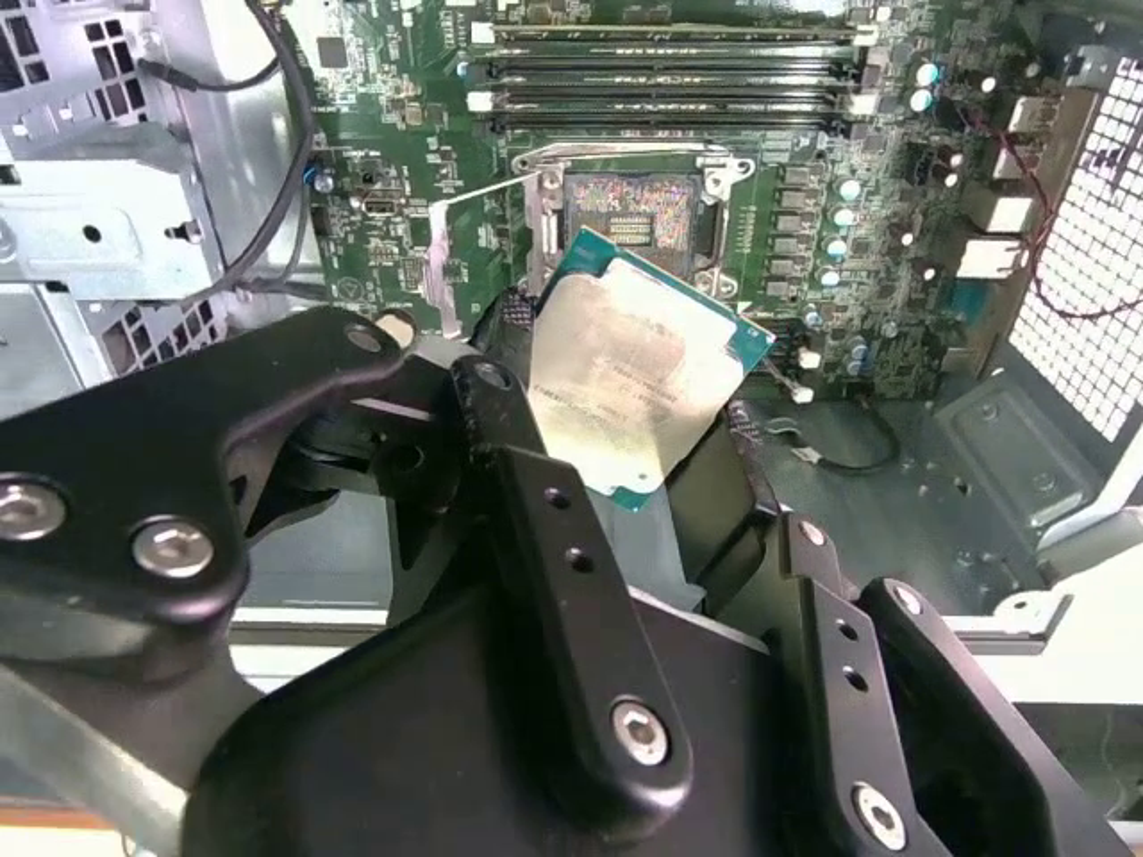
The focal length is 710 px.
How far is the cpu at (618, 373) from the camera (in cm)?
14.8
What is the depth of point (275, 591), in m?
0.26
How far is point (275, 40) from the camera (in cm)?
26.9
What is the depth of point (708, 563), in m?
0.13
